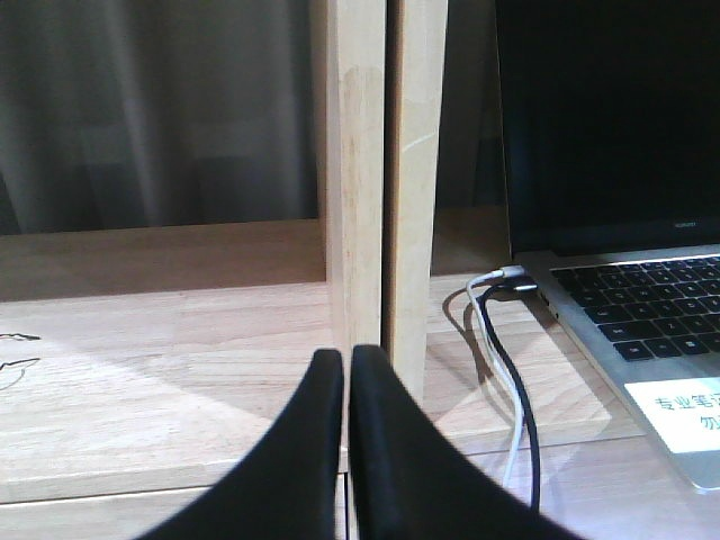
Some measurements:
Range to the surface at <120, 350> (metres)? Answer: About 0.371 m
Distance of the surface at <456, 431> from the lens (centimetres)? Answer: About 30.9 cm
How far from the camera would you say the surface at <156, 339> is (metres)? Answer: About 0.381 m
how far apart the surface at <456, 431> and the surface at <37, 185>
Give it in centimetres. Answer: About 51.2 cm
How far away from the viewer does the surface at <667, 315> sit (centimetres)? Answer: About 37.7 cm
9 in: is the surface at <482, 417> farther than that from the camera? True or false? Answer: True
